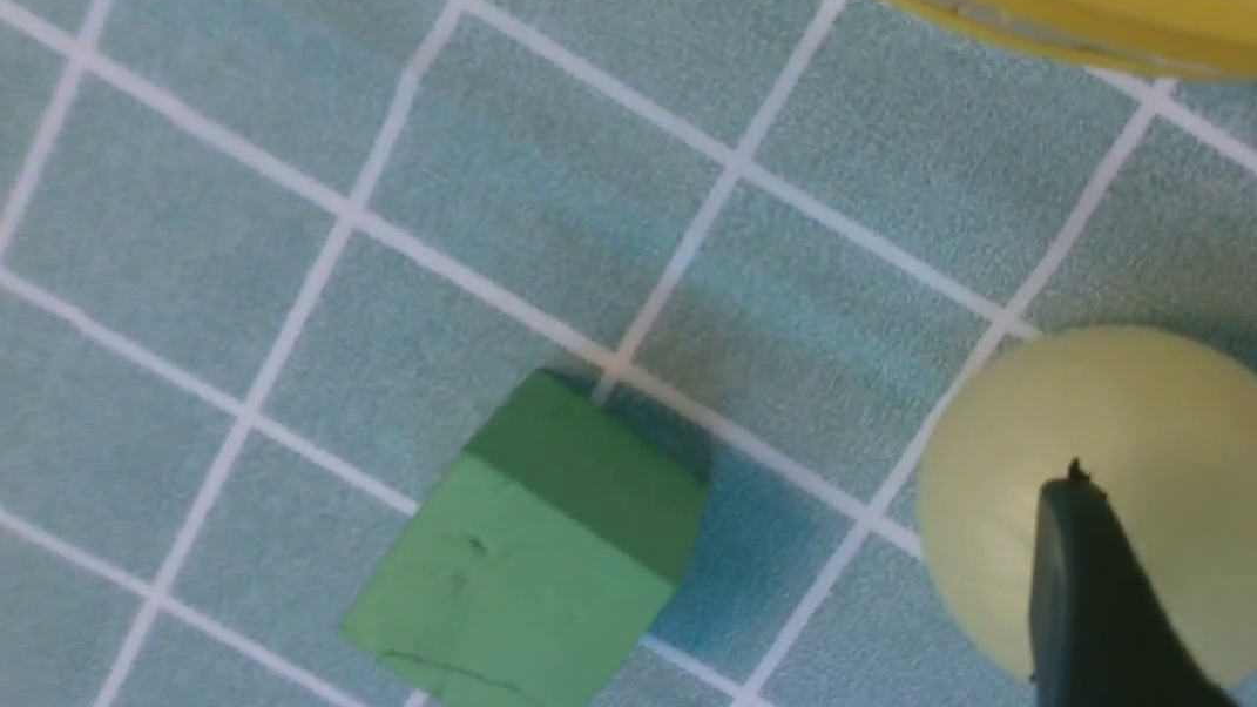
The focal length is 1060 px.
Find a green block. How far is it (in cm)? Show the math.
Pixel: (529, 573)
Edge pixels: (430, 493), (637, 639)
Size in pixels = √((637 - 430)² + (639 - 493)²) = 253 px
True size ≈ 3.4 cm
Distance from the camera = focal length · true size / size in pixels = 1060 · 3.4 / 253 = 14.2 cm
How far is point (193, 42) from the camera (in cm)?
16.6
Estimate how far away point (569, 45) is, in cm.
16.2
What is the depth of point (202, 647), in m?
0.190
